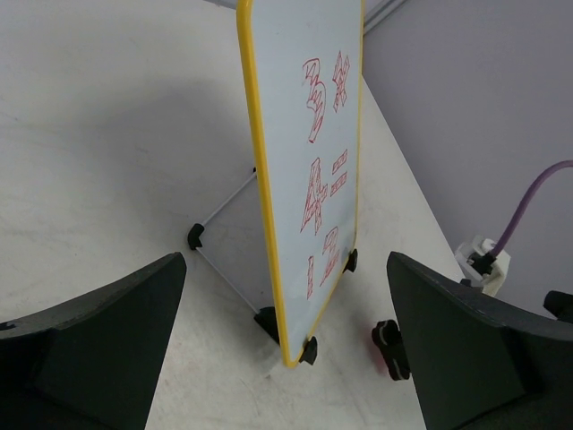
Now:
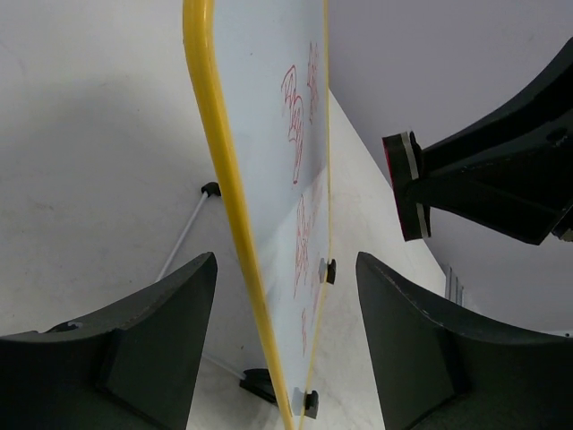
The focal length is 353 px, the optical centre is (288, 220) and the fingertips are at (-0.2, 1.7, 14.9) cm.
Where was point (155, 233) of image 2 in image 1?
[211, 189]
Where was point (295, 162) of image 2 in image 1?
[313, 127]
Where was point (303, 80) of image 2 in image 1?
[328, 74]
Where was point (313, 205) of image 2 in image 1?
[334, 179]
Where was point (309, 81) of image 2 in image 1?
[335, 78]
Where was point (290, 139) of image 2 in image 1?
[308, 106]
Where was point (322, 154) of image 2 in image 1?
[349, 144]
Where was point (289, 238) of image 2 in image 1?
[300, 182]
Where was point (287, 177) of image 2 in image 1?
[304, 135]
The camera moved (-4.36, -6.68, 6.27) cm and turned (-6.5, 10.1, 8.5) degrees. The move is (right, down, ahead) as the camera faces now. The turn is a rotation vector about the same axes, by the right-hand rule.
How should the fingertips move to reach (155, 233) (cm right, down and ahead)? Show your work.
Match in image 1: (211, 189)
Lens distortion: small
With the camera's turn undone = (211, 189) rotated by (6.5, -10.1, -8.5) degrees = (134, 163)
Parallax in y = 163 - 233 = -70 px
Pixels from centre = 163 - 220 = -57 px
Depth = (focal length * move down - pixels from centre * move ahead) / parallax = (353 * (-6.68) - (-57) * 6.27) / (-70) = (-2358.04 - (-357.39)) / (-70) = -2000.65 / (-70) = 28.6 cm
Right of the camera = (x - centre x) * depth / focal length = (155 - 288) * 28.6 / 353 = -10.8 cm
Down from the camera = (y - centre y) * depth / focal length = (233 - 220) * 28.6 / 353 = 1.1 cm
Offset = (right, down, depth) - fingertips = (-10.8, 1.1, 28.6) - (-0.2, 1.7, 14.9) = (-10.6, -0.6, 13.7) cm
Would closing now pinch that exact spot? no
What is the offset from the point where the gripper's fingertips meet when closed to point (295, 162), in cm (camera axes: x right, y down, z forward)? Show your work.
Match in image 1: (313, 127)
Lens distortion: small
With the camera's turn undone = (313, 127) rotated by (6.5, -10.1, -8.5) degrees = (233, 84)
Parallax in y = 84 - 162 = -78 px
Pixels from centre = 84 - 220 = -136 px
Depth = (focal length * move down - pixels from centre * move ahead) / parallax = (353 * (-6.68) - (-136) * 6.27) / (-78) = (-2358.04 - (-852.72)) / (-78) = -1505.32 / (-78) = 19.3 cm
Right of the camera = (x - centre x) * depth / focal length = (295 - 288) * 19.3 / 353 = 0.4 cm
Down from the camera = (y - centre y) * depth / focal length = (162 - 220) * 19.3 / 353 = -3.2 cm
Offset = (right, down, depth) - fingertips = (0.4, -3.2, 19.3) - (-0.2, 1.7, 14.9) = (0.6, -4.9, 4.4) cm
Would closing now pinch that exact spot? no
